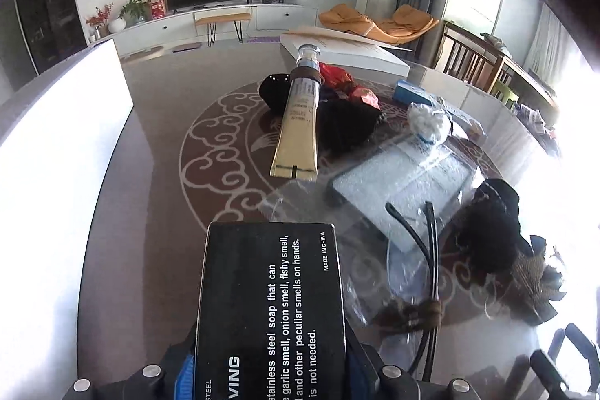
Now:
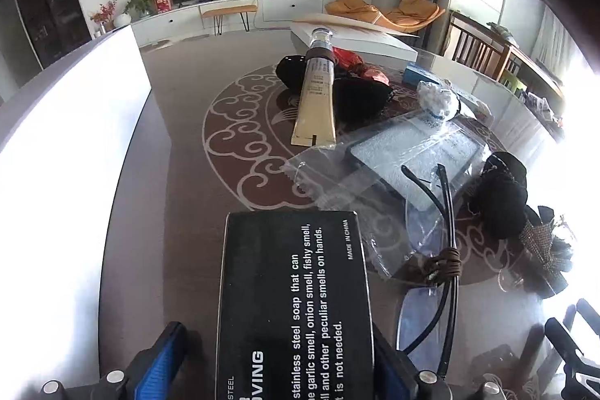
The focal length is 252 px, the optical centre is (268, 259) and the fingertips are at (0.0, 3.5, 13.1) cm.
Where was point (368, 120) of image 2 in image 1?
[353, 146]
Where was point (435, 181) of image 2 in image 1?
[421, 218]
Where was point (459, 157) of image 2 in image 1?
[448, 185]
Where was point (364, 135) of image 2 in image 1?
[348, 164]
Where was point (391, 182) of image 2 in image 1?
[374, 221]
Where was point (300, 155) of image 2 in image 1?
[278, 190]
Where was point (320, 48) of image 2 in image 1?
[306, 67]
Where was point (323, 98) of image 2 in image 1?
[306, 124]
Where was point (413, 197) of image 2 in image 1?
[396, 237]
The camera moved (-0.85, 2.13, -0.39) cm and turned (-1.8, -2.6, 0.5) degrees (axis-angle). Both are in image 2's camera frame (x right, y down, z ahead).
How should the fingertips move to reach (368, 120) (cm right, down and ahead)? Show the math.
Match in image 1: (353, 146)
Lens distortion: too large to triangulate
Estimated depth ≈ 17.5 cm
Right of the camera ≈ 8.3 cm
Down from the camera ≈ -11.5 cm
Offset = (right, down, depth) − fingertips = (8.3, -11.5, 17.5) − (0.0, 3.5, 13.1) = (8.3, -15.0, 4.4) cm
Between the fingers? no
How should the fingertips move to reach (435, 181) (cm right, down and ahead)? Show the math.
Match in image 1: (421, 218)
Lens distortion: too large to triangulate
Estimated depth ≈ 14.8 cm
Right of the camera ≈ 12.2 cm
Down from the camera ≈ -5.7 cm
Offset = (right, down, depth) − fingertips = (12.2, -5.7, 14.8) − (0.0, 3.5, 13.1) = (12.2, -9.2, 1.7) cm
Between the fingers? no
